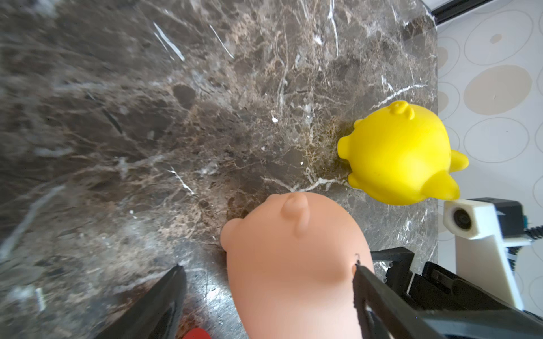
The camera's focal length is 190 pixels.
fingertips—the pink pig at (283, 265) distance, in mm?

About 20 mm straight-line.

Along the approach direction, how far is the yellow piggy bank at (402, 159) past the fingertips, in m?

Around 0.118 m forward.

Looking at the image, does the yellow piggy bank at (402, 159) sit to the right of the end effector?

Yes

